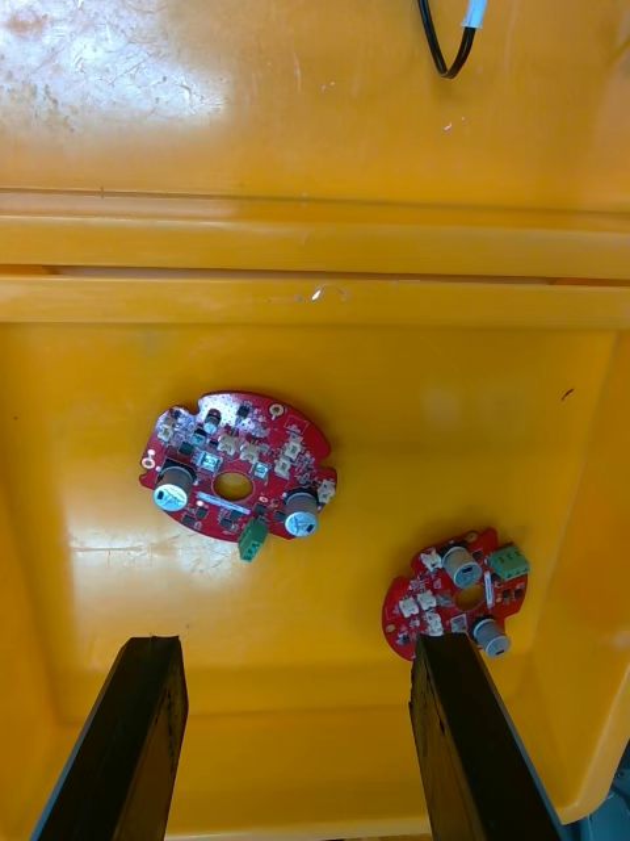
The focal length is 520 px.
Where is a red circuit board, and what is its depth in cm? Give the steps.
Location: (499, 599)
Opposite edges: (382, 616), (498, 577)
Span in pixels = √((498 - 382)² + (616 - 577)²) = 122 px
Actual span ≈ 7.0 cm
Depth = focal length · actual span / span in pixels = 520 · 7.0 / 122 = 29.8 cm
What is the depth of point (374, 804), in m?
0.29
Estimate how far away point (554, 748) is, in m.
0.30
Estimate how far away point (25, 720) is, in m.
0.29
